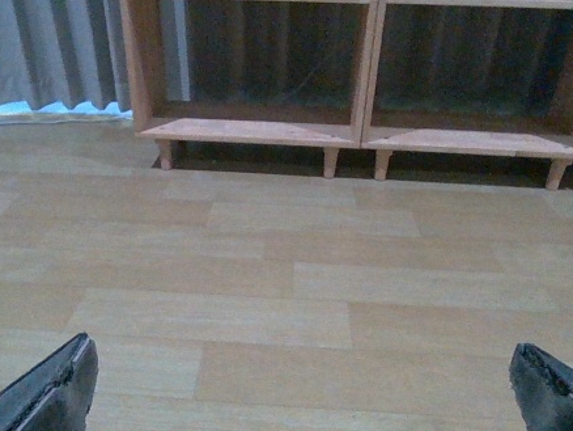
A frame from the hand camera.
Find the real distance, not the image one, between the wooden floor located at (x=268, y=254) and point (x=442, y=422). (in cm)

48 cm or so.

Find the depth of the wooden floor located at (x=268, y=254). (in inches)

Roughly 42 in.

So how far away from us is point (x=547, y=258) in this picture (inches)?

Its depth is about 44 in.

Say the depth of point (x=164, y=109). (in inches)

About 63 in from the camera.

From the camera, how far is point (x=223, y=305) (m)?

Point (x=223, y=305) sits about 0.92 m away.

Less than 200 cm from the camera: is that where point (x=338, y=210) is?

Yes

